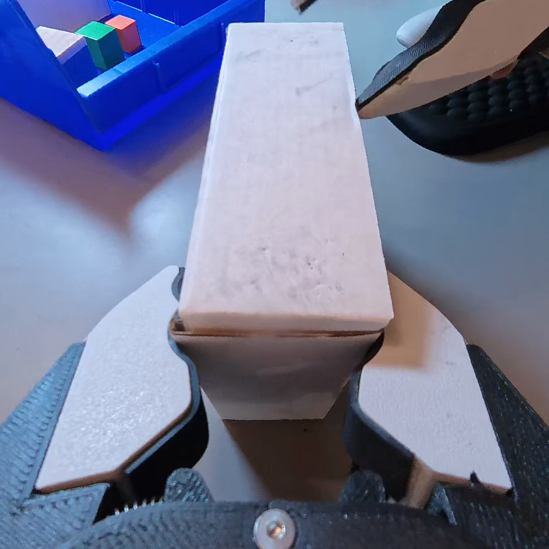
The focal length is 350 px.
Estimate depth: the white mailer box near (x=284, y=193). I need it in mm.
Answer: 104 mm
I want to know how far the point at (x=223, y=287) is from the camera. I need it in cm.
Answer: 8.7 cm
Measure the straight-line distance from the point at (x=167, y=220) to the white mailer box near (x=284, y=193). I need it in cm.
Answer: 15.6 cm
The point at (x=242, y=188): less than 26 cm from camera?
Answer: yes
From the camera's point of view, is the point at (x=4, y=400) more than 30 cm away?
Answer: no
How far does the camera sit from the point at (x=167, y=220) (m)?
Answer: 0.240 m
